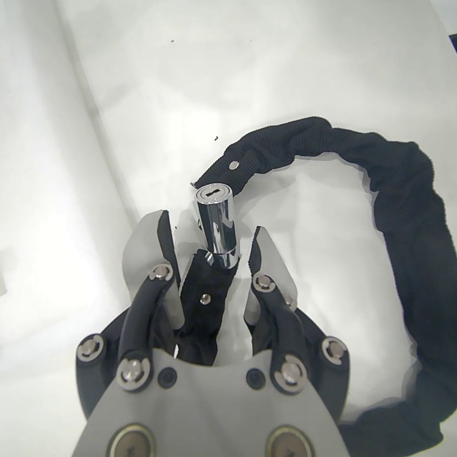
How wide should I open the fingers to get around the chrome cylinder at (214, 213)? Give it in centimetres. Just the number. 1.9
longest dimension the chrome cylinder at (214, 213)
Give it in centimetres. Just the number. 4.8
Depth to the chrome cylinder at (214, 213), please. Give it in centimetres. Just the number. 10.0
